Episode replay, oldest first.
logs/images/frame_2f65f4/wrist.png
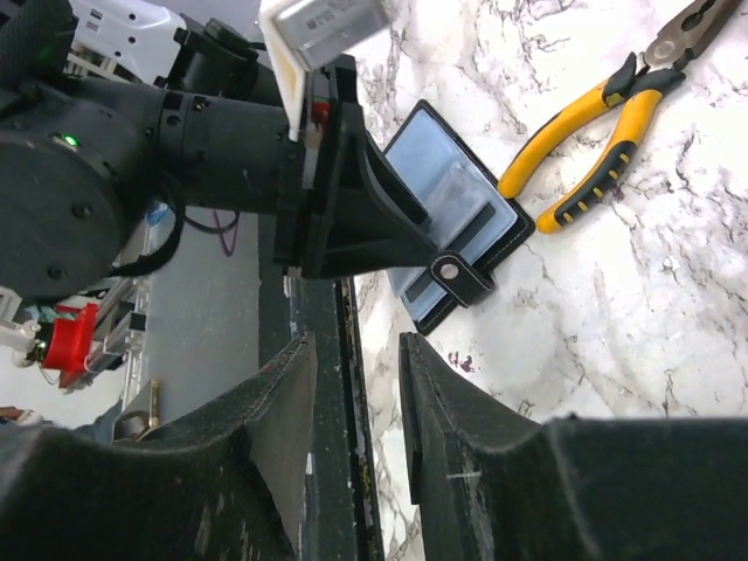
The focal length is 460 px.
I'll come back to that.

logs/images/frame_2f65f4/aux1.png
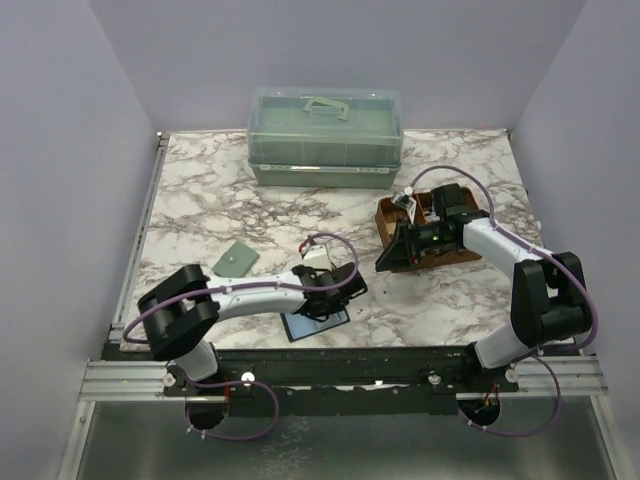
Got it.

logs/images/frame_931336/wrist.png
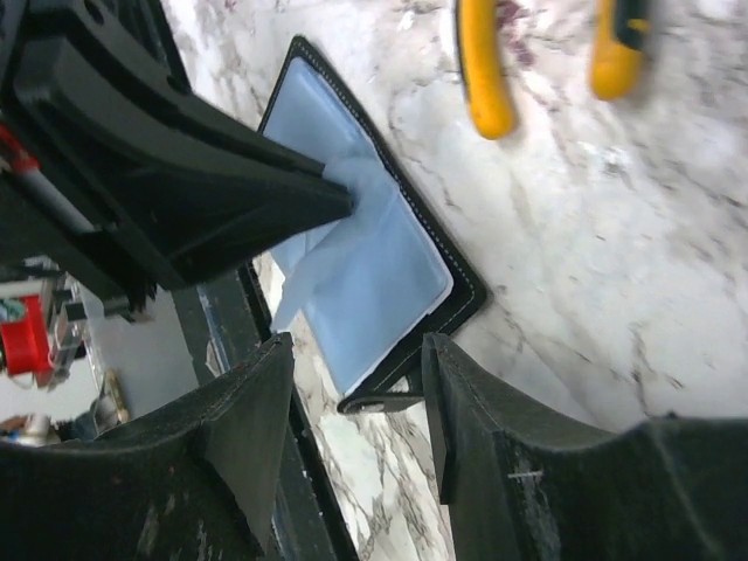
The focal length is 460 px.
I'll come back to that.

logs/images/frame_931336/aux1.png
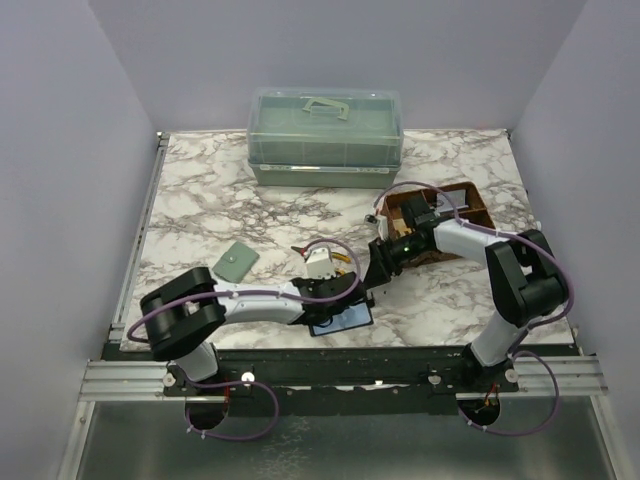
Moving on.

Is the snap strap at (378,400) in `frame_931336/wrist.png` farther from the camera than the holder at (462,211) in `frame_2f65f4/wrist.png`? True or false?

false

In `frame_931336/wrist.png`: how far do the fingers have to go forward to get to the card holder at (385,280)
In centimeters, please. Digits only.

4.7

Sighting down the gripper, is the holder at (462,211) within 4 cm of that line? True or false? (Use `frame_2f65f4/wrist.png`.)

false

